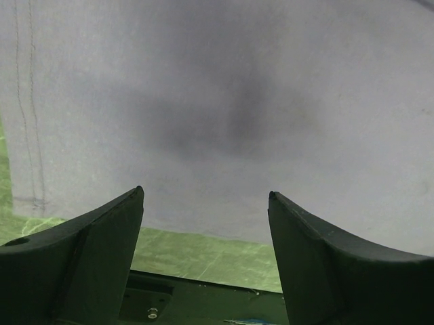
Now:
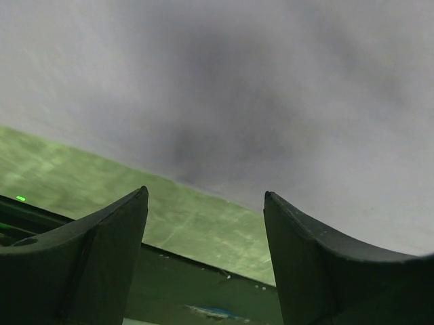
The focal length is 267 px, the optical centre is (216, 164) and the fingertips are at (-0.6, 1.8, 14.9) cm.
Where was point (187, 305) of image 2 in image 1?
[226, 319]
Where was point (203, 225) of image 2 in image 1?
[230, 259]
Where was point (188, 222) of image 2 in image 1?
[217, 259]
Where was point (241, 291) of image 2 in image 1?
[270, 303]
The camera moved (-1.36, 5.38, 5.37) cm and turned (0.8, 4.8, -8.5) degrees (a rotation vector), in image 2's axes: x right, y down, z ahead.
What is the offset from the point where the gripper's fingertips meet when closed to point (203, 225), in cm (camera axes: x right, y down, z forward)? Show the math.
Same point in image 1: (230, 259)
Lens distortion: small
With the camera's turn undone = (230, 259) rotated by (-0.8, -4.8, 8.5) degrees = (193, 263)
Shift in y = 263 - 225 = 38 px
Pixels from centre = 263 - 164 = 99 px
Depth = (focal length * move down - pixels from centre * move ahead) / shift = (267 * 5.38 - 99 * 5.37) / 38 = (1436.46 - 531.63) / 38 = 904.83 / 38 = 23.8 cm
Right of the camera = (x - centre x) * depth / focal length = (203 - 216) * 23.8 / 267 = -1.2 cm
Down from the camera = (y - centre y) * depth / focal length = (225 - 164) * 23.8 / 267 = 5.4 cm
Offset = (right, down, depth) - fingertips = (-1.2, 5.4, 23.8) - (-0.6, 1.8, 14.9) = (-0.6, 3.6, 8.9) cm
Is that point where the fingertips would close? no
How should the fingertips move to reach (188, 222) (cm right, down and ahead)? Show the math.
Same point in image 1: (217, 259)
Lens distortion: small
With the camera's turn undone = (217, 259) rotated by (-0.8, -4.8, 8.5) degrees = (180, 261)
Shift in y = 261 - 222 = 39 px
Pixels from centre = 261 - 164 = 97 px
Depth = (focal length * move down - pixels from centre * move ahead) / shift = (267 * 5.38 - 97 * 5.37) / 39 = (1436.46 - 520.89) / 39 = 915.57 / 39 = 23.5 cm
Right of the camera = (x - centre x) * depth / focal length = (188 - 216) * 23.5 / 267 = -2.5 cm
Down from the camera = (y - centre y) * depth / focal length = (222 - 164) * 23.5 / 267 = 5.1 cm
Offset = (right, down, depth) - fingertips = (-2.5, 5.1, 23.5) - (-0.6, 1.8, 14.9) = (-1.9, 3.3, 8.6) cm
Is that point where the fingertips would close? no
